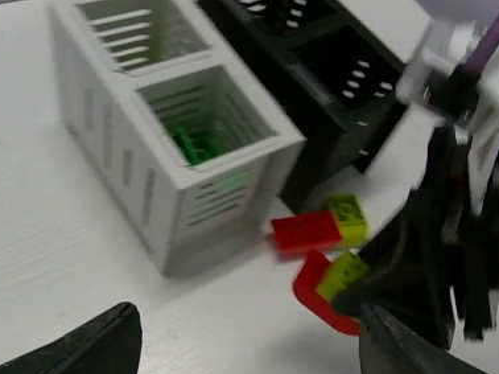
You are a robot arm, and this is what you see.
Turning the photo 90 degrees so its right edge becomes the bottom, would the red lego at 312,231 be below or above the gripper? below
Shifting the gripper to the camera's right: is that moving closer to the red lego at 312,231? yes
